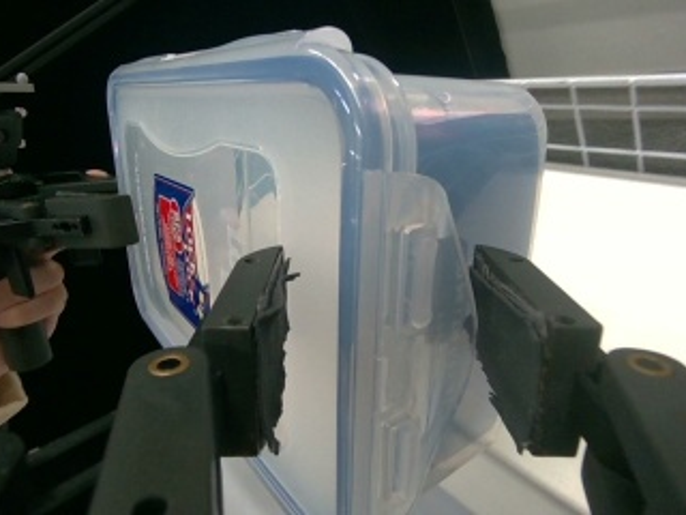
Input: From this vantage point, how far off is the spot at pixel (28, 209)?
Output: Somewhere near 20.8 centimeters.
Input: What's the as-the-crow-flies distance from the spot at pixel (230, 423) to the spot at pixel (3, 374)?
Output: I get 29.0 centimeters.
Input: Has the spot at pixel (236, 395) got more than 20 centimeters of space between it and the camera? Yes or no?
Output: no
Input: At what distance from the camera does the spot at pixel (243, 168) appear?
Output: 15.0 centimeters.
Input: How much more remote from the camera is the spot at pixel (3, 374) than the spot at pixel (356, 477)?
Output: The gap is 18.5 centimeters.
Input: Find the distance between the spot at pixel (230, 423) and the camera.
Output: Maybe 7.2 centimeters.
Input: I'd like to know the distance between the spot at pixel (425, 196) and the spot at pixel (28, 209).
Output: Around 19.8 centimeters.
